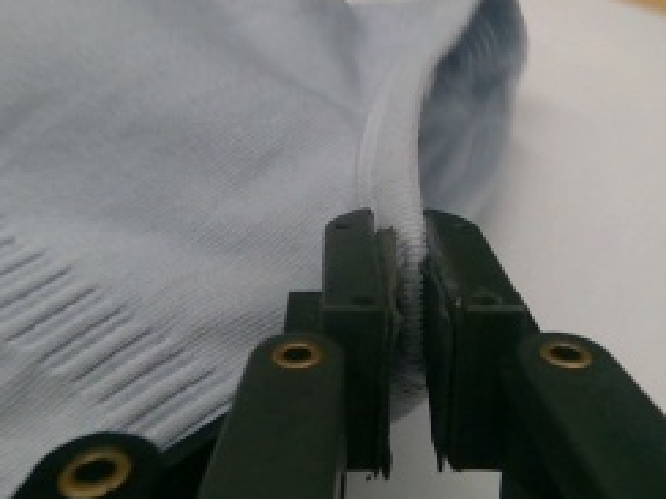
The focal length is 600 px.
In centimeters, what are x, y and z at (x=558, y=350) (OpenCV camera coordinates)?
(2.7, 1.2, 7.0)

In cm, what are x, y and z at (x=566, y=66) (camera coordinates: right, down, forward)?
(12.2, -9.6, 30.2)

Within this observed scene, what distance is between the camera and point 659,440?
2.19 inches

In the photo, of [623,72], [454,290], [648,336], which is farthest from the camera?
[623,72]

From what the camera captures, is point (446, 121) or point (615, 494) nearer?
point (615, 494)

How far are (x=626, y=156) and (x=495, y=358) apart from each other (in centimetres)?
21.7

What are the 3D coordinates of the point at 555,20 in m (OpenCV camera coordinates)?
(0.128, -0.132, 0.331)

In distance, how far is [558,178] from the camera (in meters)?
0.25

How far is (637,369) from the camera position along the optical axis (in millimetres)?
191

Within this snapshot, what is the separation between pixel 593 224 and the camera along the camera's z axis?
0.23 metres

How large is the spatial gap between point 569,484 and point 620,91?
11.07 inches

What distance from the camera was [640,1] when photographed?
1.265ft

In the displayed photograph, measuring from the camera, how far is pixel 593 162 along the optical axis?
255 mm

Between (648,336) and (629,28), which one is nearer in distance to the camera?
(648,336)

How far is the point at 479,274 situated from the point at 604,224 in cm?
16.9

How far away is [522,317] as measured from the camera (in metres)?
0.08

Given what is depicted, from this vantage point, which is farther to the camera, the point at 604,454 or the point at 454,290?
the point at 454,290

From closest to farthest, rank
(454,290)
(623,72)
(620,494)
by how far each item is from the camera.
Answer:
(620,494), (454,290), (623,72)

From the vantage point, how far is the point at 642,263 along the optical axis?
219 mm

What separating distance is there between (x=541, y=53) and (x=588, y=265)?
0.14 m

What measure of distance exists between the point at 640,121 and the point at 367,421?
10.00 inches

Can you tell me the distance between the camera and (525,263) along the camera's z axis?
0.22 m
